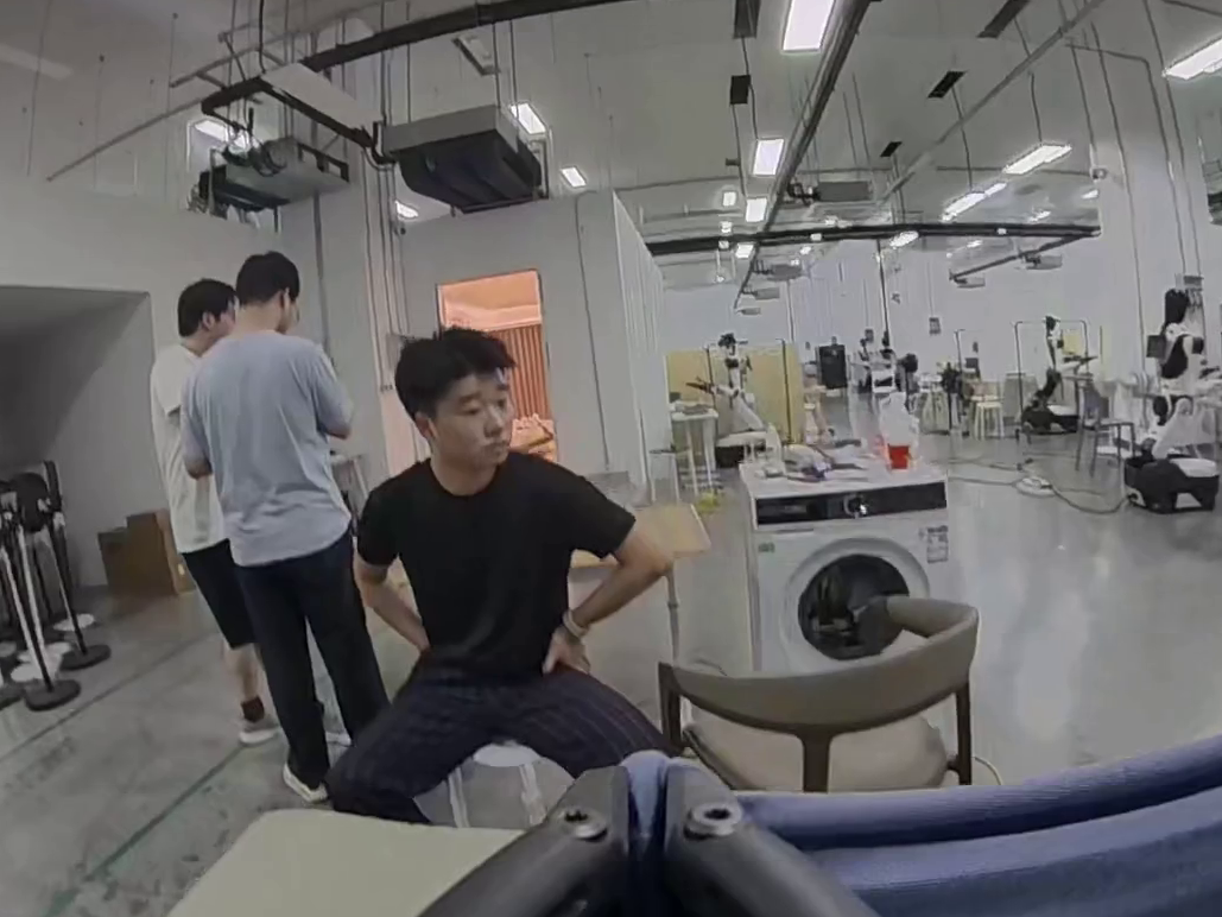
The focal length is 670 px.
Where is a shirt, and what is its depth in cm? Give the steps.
Location: (488, 560)
Endpoints: (372, 493), (564, 614)
Span in pixels = √((564 - 372)² + (614 - 493)²) = 227 px
Physical span ≈ 49.1 cm
Depth = focal length × physical span / span in pixels = 670 × 49.1 / 227 = 144.9 cm
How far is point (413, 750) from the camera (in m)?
1.255
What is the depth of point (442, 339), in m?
1.188
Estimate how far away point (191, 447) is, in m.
1.659
